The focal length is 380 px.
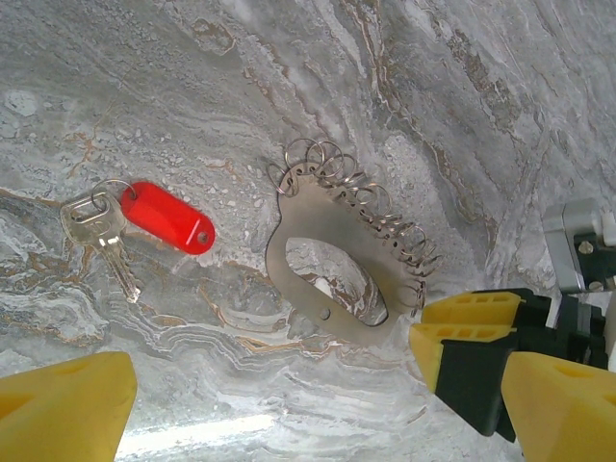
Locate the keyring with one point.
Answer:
(337, 261)

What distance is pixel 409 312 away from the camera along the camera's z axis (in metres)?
0.292

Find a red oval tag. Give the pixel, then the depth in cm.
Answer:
[171,217], 18.5 cm

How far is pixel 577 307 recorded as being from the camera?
21.4 centimetres

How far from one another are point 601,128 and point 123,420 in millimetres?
608

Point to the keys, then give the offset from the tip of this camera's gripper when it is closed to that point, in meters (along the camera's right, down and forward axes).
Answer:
(101,236), offset (-0.098, -0.033, 0.079)

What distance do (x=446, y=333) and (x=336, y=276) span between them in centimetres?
7.5

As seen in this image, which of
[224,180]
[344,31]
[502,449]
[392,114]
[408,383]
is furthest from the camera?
[502,449]

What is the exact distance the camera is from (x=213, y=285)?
203mm

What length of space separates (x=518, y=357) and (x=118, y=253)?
0.166m

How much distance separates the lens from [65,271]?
6.49 inches

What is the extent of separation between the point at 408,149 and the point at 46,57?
0.224 metres

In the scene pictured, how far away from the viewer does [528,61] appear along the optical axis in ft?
1.241

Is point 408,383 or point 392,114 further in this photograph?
point 408,383

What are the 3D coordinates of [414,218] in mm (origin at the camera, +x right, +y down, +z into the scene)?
(78, -10, 292)

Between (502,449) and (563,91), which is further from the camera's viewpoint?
(563,91)

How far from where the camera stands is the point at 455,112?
0.315 metres

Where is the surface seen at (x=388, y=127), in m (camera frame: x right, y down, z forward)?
(0.054, -0.075, 0.272)

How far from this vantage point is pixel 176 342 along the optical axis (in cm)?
19.3

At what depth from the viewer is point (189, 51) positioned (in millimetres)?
190
